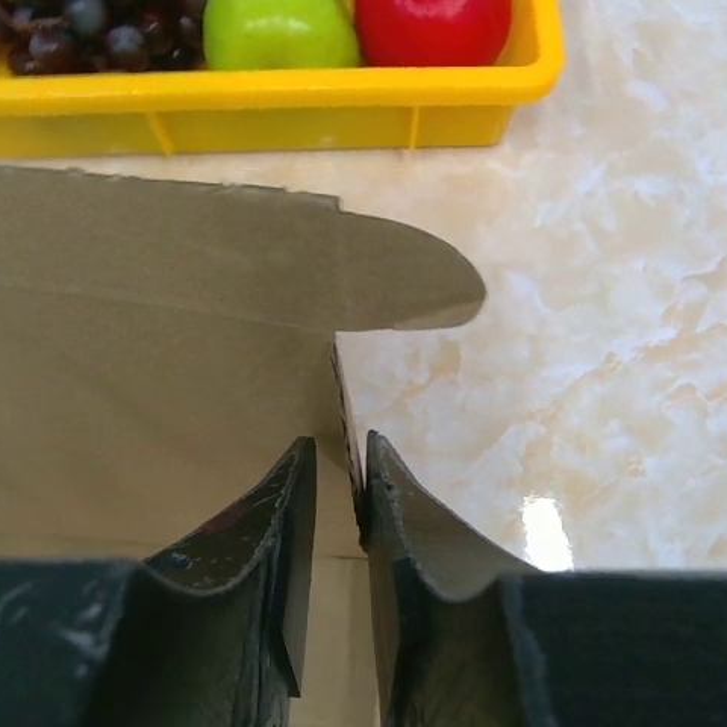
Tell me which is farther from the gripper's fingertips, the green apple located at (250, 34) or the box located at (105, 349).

green apple

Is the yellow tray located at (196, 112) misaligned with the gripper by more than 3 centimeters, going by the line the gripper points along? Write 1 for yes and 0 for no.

1

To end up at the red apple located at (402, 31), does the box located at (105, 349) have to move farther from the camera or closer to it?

farther

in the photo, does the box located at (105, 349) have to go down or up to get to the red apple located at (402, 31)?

up

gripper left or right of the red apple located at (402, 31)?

left

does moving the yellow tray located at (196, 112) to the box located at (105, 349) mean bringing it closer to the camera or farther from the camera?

closer

